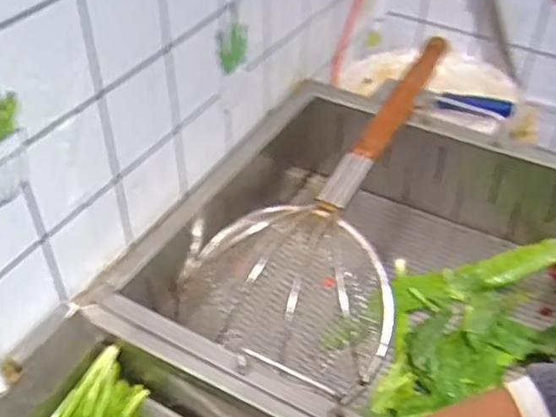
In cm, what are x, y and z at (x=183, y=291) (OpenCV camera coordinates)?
(-11.4, 10.0, 77.6)

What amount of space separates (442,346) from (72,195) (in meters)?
0.452

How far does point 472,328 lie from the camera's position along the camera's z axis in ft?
2.653

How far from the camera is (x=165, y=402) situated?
0.683m

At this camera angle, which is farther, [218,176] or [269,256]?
[218,176]

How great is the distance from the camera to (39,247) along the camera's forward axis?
0.592 meters

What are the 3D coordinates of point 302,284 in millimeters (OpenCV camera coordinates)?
(27, 82, 693)

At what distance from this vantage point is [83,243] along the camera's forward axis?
63.9 centimetres

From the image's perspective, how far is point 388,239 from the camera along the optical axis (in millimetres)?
979

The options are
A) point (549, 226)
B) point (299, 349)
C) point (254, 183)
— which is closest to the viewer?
point (299, 349)

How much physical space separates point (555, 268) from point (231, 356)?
47.4 centimetres

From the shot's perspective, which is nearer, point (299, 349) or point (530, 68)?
point (299, 349)

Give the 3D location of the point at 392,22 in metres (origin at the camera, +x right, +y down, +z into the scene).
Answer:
(0.203, -0.331, 1.135)

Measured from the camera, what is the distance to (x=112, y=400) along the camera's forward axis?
2.135 feet

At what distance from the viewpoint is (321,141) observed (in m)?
0.965

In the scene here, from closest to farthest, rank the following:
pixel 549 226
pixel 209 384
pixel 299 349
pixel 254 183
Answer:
pixel 209 384 < pixel 299 349 < pixel 549 226 < pixel 254 183

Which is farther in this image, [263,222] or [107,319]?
[263,222]

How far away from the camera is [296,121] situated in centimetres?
93.6

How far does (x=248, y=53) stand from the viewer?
802 millimetres

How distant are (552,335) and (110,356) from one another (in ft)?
1.681

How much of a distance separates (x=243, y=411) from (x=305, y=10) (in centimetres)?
57.3

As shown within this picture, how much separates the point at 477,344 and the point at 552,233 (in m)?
0.210

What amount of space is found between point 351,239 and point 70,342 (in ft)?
1.054
